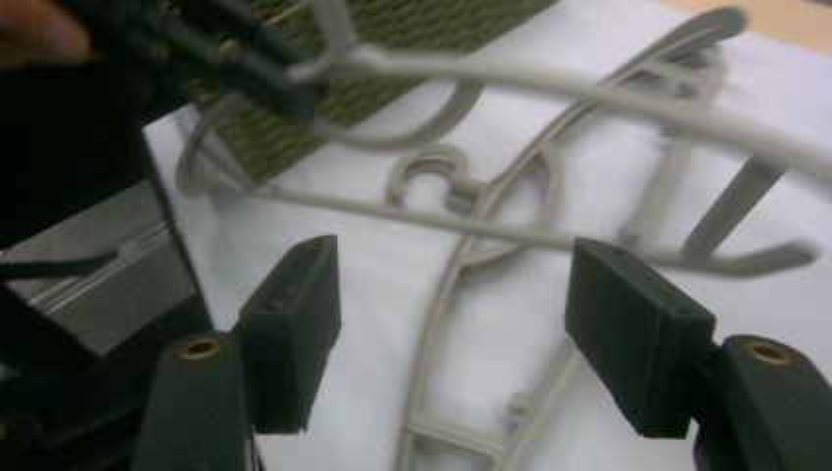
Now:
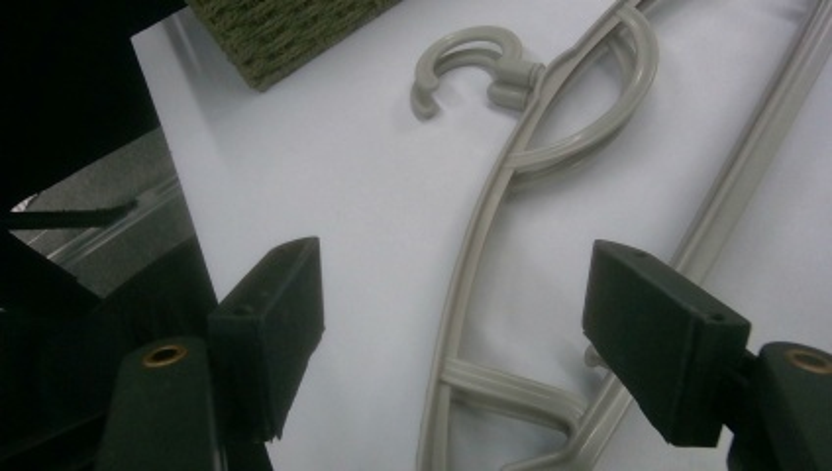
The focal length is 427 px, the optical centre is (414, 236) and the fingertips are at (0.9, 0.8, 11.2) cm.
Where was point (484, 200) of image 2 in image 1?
[439, 289]
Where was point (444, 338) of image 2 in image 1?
[409, 395]
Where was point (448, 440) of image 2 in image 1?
out of view
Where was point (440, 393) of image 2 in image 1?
[405, 439]
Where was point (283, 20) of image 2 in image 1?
[283, 131]
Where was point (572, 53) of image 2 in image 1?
[505, 174]
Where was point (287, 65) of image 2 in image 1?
[283, 164]
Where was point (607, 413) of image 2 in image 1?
[518, 450]
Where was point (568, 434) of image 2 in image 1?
[491, 466]
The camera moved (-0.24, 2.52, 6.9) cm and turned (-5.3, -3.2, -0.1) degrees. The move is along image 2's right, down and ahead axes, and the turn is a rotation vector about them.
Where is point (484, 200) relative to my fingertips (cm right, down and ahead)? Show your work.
Match in image 1: (439, 289)
Lens distortion: small
With the camera's turn undone = (439, 289) rotated by (5.3, 3.2, 0.1) degrees = (463, 249)
Parallax in y = 249 - 200 = 49 px
Pixels from centre = 249 - 236 = 13 px
Depth = (focal length × move down - pixels from centre × move ahead) / parallax = (427 × 2.52 - 13 × 6.9) / 49 = (1076.04 - 89.7) / 49 = 986.34 / 49 = 20.1 cm
Right of the camera = (x - centre x) × depth / focal length = (484 - 414) × 20.1 / 427 = 3.3 cm
Down from the camera = (y - centre y) × depth / focal length = (200 - 236) × 20.1 / 427 = -1.7 cm
From the fingertips = (right, down, depth) - fingertips = (3.3, -1.7, 20.1) - (0.9, 0.8, 11.2) = (2.4, -2.5, 8.9) cm
Would closing now pinch that exact spot? no
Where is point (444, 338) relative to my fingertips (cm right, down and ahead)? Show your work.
Match in image 1: (409, 395)
Lens distortion: small, but there's too little parallax to triangulate reliably
Estimated depth ≈ 16.5 cm
Right of the camera = (x - centre x) × depth / focal length = (444 - 414) × 16.5 / 427 = 1.2 cm
Down from the camera = (y - centre y) × depth / focal length = (338 - 236) × 16.5 / 427 = 3.9 cm
From the fingertips = (right, down, depth) - fingertips = (1.2, 3.9, 16.5) - (0.9, 0.8, 11.2) = (0.3, 3.1, 5.3) cm
Would closing now pinch that exact spot? no
